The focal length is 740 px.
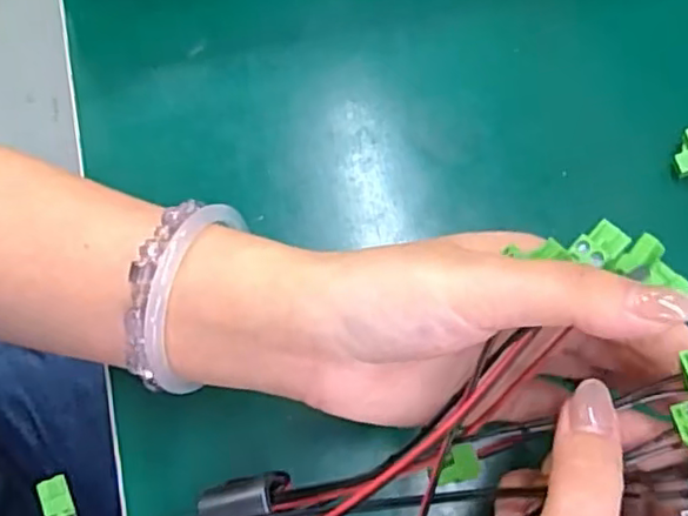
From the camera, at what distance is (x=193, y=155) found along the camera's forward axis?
328 mm

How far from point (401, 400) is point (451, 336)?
4.1cm

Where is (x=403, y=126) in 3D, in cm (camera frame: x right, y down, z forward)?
(2.7, -6.0, 33.0)

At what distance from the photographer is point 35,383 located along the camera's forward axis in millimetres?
450

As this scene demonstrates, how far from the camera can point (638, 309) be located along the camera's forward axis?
18.0 centimetres

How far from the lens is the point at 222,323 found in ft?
0.75

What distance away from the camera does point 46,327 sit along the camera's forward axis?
26.6 cm

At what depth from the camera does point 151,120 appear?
1.086 ft

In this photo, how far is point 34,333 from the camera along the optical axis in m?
0.27

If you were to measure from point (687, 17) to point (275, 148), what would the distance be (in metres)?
0.21

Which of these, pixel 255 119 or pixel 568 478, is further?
pixel 255 119

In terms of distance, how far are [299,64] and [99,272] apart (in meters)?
0.15

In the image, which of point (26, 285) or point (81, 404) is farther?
point (81, 404)

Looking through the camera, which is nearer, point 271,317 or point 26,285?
point 271,317

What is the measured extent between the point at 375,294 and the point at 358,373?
0.095 feet

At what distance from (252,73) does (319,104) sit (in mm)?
35

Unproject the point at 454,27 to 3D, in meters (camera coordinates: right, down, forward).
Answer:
(0.053, -0.110, 0.346)

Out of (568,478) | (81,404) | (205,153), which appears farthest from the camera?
(81,404)

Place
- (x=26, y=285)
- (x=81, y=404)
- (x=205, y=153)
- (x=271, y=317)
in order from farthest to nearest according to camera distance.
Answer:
(x=81, y=404), (x=205, y=153), (x=26, y=285), (x=271, y=317)

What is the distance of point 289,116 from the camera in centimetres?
33.2

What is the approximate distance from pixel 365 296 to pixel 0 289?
13.7 centimetres

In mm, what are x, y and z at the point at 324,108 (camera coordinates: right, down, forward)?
(-9, -68, 333)

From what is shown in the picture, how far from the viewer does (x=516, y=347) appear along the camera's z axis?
221mm
